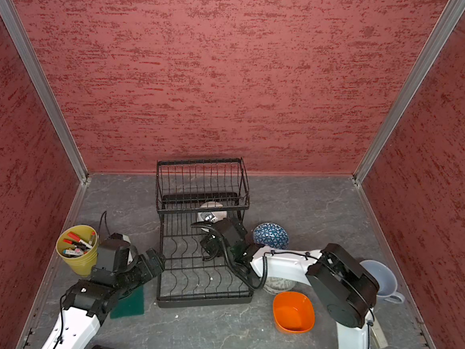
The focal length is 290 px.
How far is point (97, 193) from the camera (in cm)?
117.4
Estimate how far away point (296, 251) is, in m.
0.612
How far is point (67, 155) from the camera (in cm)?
115.4
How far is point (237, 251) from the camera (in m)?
0.742
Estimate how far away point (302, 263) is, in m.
0.560
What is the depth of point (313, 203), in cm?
114.7
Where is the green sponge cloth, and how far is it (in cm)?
(131, 304), 87.8 cm
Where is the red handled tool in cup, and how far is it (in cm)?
(78, 243), 89.0 cm
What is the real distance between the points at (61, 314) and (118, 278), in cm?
13.8
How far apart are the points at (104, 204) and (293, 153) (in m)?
0.788
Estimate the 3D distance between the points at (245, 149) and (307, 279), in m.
0.728
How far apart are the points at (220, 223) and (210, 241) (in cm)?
11.4
